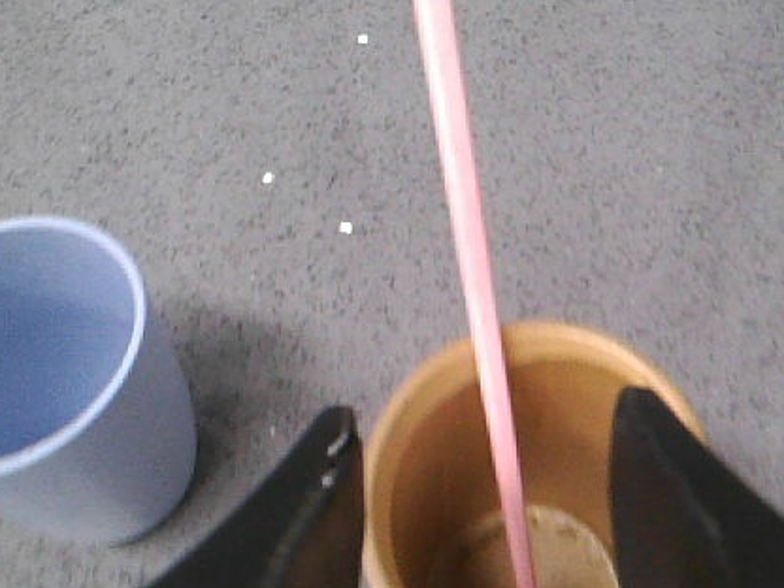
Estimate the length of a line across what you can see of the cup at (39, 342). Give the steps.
Real span ≈ 9.2 cm
Endpoints: (39, 217), (39, 530)
Apparent span = 530 − 217 = 313 px
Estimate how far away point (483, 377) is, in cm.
22.3
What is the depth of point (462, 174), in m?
0.196
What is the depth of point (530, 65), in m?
0.461
